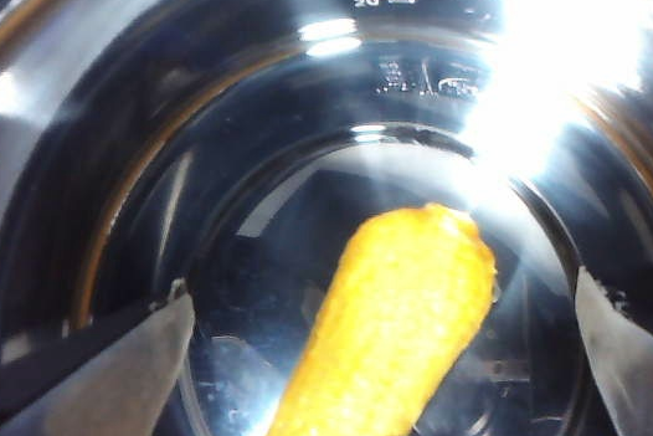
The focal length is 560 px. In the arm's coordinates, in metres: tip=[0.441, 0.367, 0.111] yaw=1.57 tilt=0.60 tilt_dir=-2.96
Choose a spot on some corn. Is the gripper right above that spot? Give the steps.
Corn: at (386, 350)
Spot straight below the gripper: (388, 296)
Error right in the image ≈ 0.001 m
Error up in the image ≈ -0.012 m
Image right, in the arm's axes = (cos(yaw), sin(yaw)) = (cos(1.57), sin(1.57)) = (0.001, 1.000)
Image up, in the arm's axes = (-sin(yaw), cos(yaw)) = (-1.000, 0.001)
Move = error right × image right + error up × image up = 0.001 × (0.001, 1.000) + (-0.012) × (-1.000, 0.001) = (0.012, 0.001) m
Goal = tip + move = (0.441, 0.367) + (0.012, 0.001) = (0.453, 0.368) m
Distance to move = √(0.012² + 0.001²) = 0.012 m
Lined up (within 0.02 m)? 0.012 < 0.02, so yes
